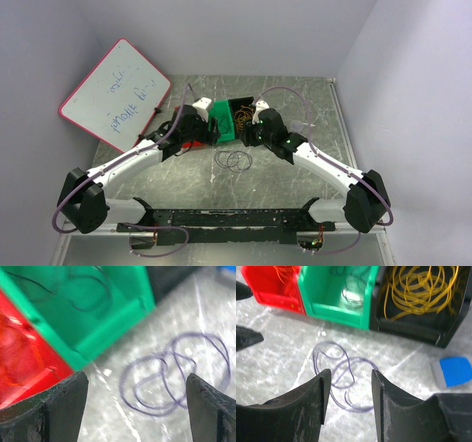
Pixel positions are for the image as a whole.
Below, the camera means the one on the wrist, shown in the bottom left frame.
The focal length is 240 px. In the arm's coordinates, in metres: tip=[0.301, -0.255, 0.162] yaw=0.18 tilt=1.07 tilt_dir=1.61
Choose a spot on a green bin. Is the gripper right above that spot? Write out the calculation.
Green bin: pixel (105, 333)
Going straight down, the gripper lands at: (110, 381)
Error right in the image ≈ -0.011 m
Error up in the image ≈ 0.051 m
Image right, in the arm's axes = (cos(yaw), sin(yaw)) = (cos(0.18), sin(0.18)) = (0.984, 0.179)
Image up, in the arm's axes = (-sin(yaw), cos(yaw)) = (-0.179, 0.984)
Move = error right × image right + error up × image up = -0.011 × (0.984, 0.179) + 0.051 × (-0.179, 0.984) = (-0.020, 0.048) m
New position = tip + move = (0.301, -0.255) + (-0.020, 0.048) = (0.281, -0.207) m
Length of the move = √((-0.020)² + 0.048²) = 0.052 m
Lined up (within 0.02 m)? 0.052 ≥ 0.02, so no
